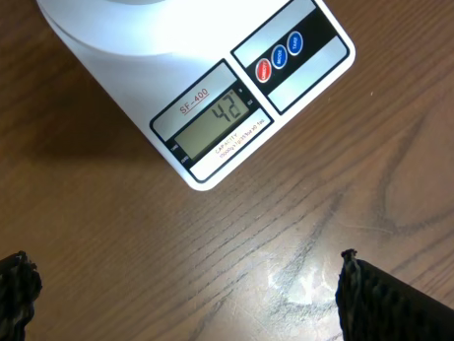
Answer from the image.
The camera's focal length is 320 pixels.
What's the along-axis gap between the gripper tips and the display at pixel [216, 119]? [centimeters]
13.7 cm.
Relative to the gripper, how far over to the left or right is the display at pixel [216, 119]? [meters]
Right by 0.018 m.
